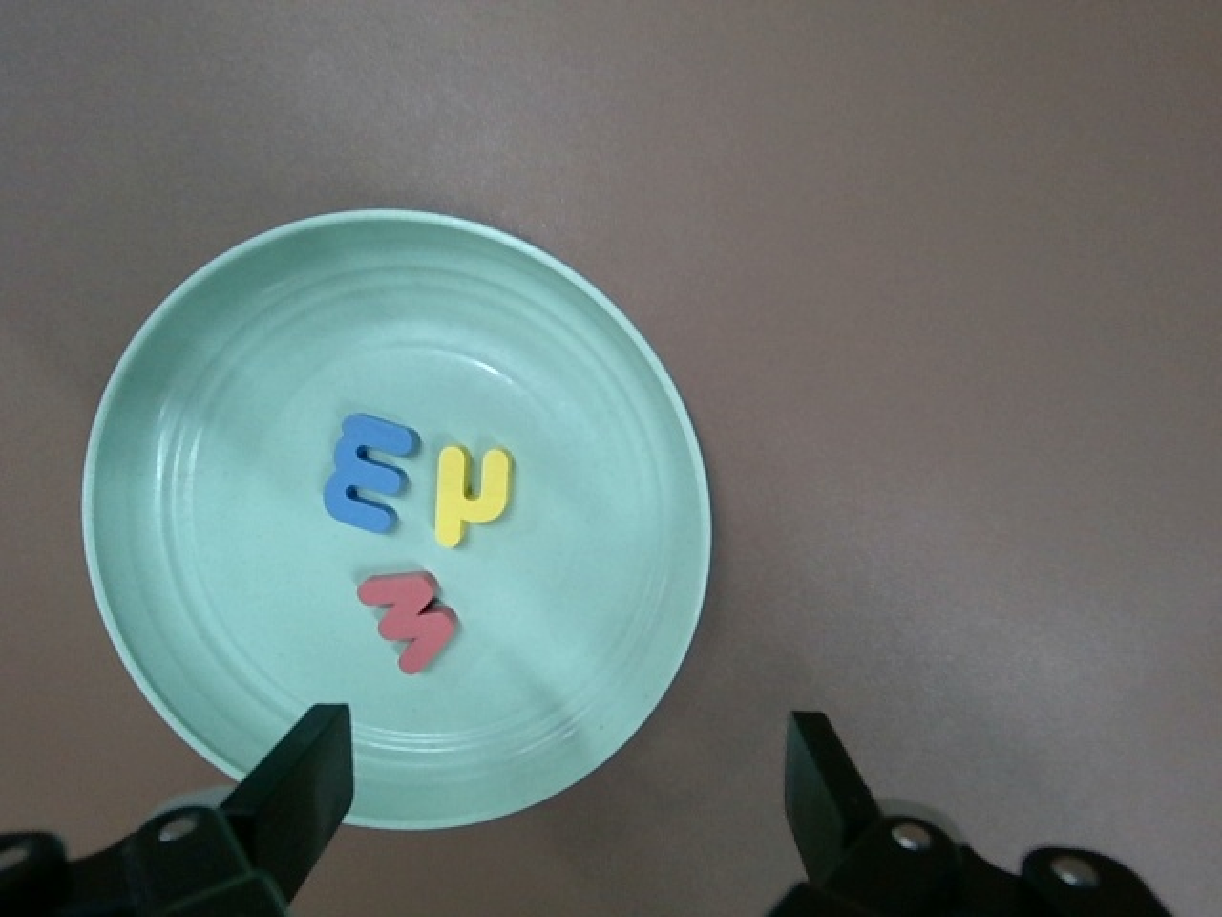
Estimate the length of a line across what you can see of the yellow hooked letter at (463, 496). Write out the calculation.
Real size: about 2.5 cm
Opposite edges: (436, 495), (510, 499)
Apparent size = sqrt((510 - 436)^2 + (499 - 495)^2) = 74 px
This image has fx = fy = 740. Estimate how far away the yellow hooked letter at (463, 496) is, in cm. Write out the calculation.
Depth = focal length * real size / apparent size = 740 * 2.5 / 74 = 25.0 cm
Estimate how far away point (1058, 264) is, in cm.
24.9
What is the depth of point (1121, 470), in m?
0.258
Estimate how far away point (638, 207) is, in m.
0.246
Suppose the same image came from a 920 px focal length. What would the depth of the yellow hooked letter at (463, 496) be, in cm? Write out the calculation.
Depth = focal length * real size / apparent size = 920 * 2.5 / 74 = 31.1 cm
